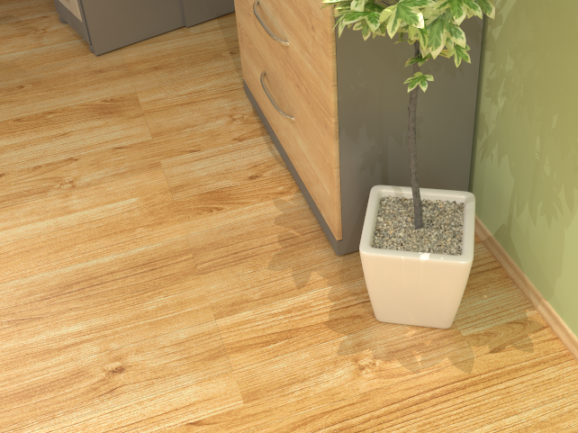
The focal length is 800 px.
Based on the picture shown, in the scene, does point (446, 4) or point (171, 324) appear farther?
point (171, 324)

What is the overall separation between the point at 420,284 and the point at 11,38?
271cm

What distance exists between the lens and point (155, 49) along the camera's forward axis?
149 inches

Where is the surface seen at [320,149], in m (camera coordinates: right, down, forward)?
(0.10, -0.21, 2.47)

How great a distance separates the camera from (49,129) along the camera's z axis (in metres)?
3.30

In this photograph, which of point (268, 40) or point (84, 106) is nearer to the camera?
point (268, 40)

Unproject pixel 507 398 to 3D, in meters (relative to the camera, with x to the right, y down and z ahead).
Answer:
(0.58, 0.48, 2.15)

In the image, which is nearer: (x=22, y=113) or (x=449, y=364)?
(x=449, y=364)

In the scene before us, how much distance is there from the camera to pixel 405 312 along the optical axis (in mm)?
2314

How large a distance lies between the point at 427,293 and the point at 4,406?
1206mm

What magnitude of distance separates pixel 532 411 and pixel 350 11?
3.80 feet

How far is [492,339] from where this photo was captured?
2304mm

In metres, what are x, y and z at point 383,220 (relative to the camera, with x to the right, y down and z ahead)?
(0.27, 0.01, 2.28)

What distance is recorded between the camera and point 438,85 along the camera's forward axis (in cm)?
230

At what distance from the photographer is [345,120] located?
227 cm

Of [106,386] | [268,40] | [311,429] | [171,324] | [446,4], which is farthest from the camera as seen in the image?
[268,40]

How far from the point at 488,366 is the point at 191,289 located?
0.93 m

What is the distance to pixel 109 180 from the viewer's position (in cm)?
300

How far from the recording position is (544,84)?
2037 mm

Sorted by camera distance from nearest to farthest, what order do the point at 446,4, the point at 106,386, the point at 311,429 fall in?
the point at 446,4
the point at 311,429
the point at 106,386

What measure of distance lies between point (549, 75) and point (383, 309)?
2.63ft

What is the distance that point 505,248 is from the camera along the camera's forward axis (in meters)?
2.50

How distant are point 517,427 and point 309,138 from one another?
1.06 meters
